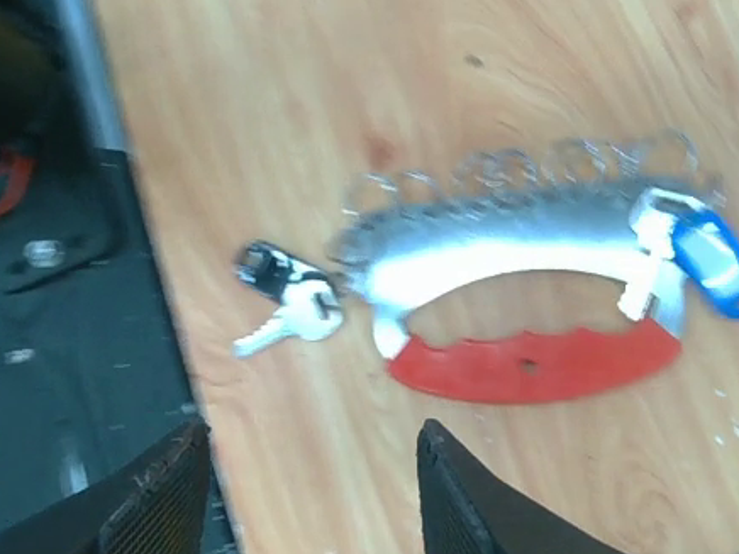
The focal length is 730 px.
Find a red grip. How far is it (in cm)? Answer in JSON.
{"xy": [524, 370], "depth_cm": 30.3}
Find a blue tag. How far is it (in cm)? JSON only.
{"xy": [714, 260], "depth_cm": 28.1}
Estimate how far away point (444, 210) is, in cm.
31.7
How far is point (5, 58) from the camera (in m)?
0.32
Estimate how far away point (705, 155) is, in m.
0.30
